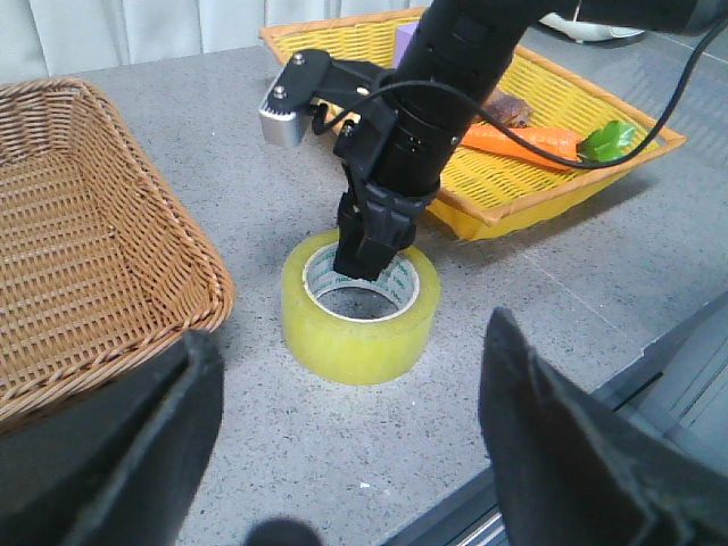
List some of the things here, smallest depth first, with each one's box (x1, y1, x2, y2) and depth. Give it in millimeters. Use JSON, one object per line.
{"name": "brown wicker basket", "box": [0, 78, 233, 429], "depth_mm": 413}
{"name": "yellow basket", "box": [260, 8, 686, 240], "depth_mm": 539}
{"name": "orange carrot", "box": [461, 124, 584, 169], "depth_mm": 568}

